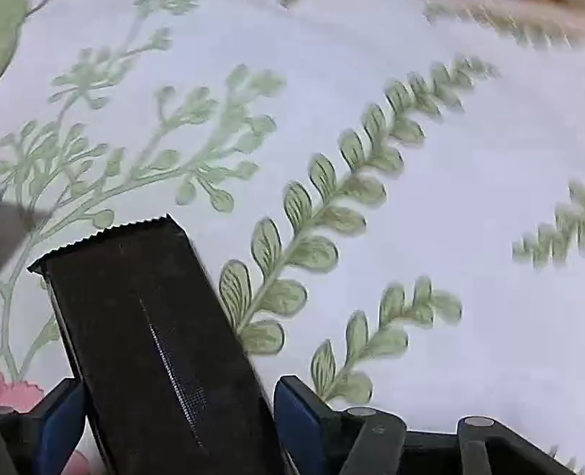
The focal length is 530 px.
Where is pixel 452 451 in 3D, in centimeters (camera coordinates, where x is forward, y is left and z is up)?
(9.0, -3.1, -3.8)

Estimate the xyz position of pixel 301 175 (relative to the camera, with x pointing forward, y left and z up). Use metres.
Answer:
(0.220, -0.004, 0.025)

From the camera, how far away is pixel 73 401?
0.12m

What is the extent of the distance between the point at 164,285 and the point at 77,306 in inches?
1.07

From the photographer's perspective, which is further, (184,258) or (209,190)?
(209,190)

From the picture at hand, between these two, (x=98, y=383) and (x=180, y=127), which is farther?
(x=180, y=127)

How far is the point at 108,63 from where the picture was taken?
0.26 m

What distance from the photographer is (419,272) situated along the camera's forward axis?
0.643 ft

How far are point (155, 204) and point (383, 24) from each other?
15.8 cm

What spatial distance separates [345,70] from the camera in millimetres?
251

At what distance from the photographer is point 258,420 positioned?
0.14m

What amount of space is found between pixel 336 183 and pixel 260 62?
0.266 ft

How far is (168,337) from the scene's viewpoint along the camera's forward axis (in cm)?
14.8

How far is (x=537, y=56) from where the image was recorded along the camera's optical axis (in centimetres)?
26.1

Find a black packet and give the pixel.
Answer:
[164,344]

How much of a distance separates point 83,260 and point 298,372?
8.0 centimetres

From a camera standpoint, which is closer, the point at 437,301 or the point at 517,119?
the point at 437,301

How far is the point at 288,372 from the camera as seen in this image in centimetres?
17.9
